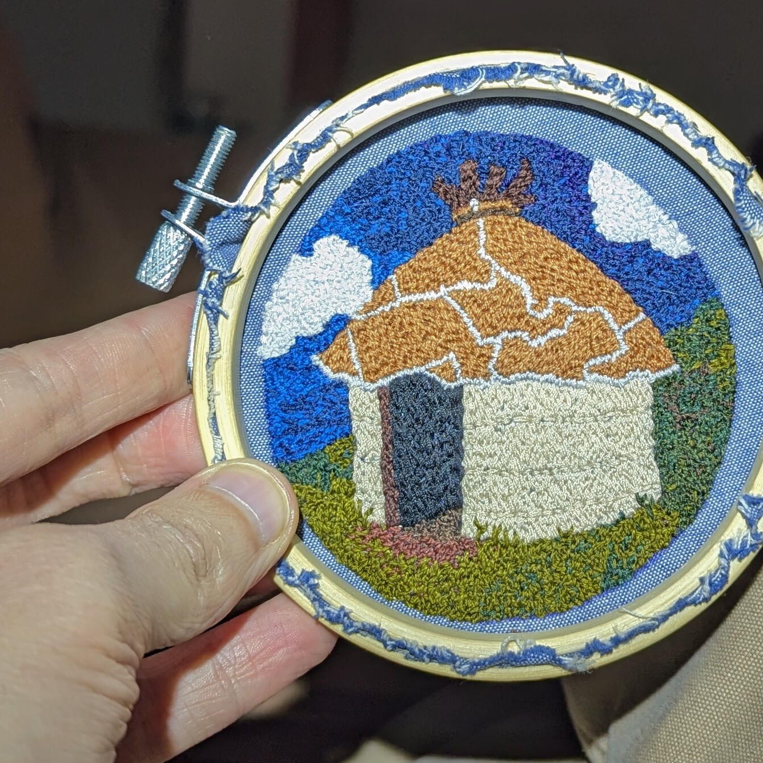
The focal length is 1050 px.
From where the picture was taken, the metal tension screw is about 7.0 inches away.
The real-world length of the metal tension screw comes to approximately 1.2 inches.
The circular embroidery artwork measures 3.4 inches across.
